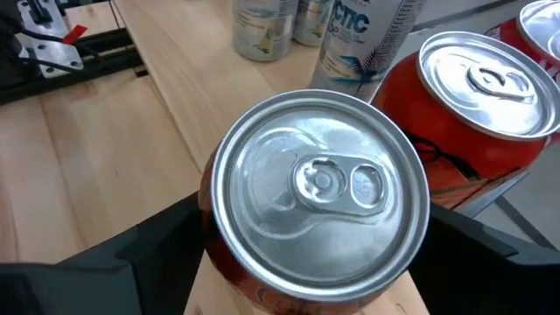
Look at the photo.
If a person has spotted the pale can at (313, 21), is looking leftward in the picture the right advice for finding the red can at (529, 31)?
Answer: no
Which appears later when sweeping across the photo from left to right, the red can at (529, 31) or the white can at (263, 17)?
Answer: the red can
